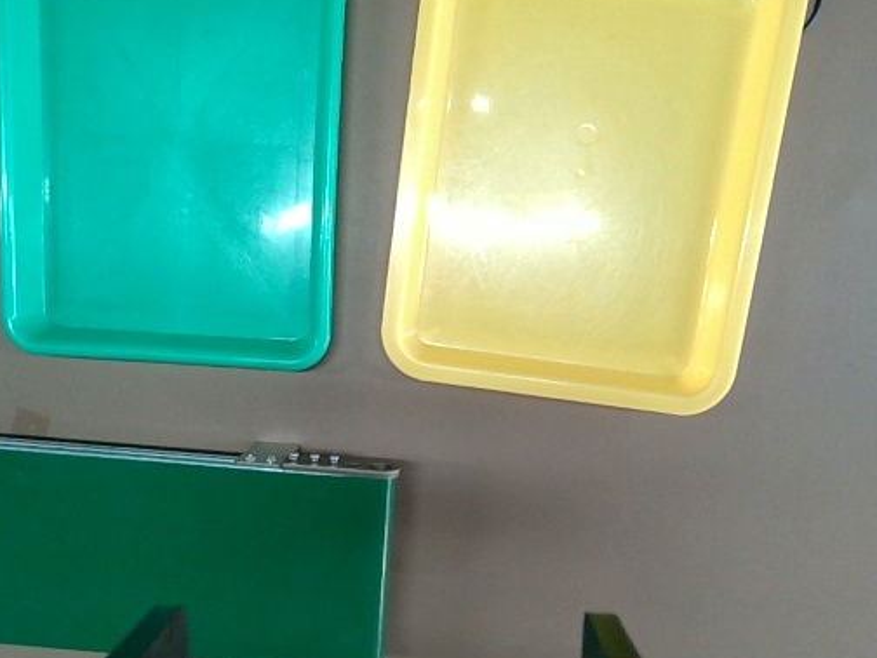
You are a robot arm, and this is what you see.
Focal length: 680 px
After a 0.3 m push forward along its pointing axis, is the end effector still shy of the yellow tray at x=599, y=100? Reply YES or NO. YES
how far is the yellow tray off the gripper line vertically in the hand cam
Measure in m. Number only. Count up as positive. 0.228
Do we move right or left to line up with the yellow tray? right
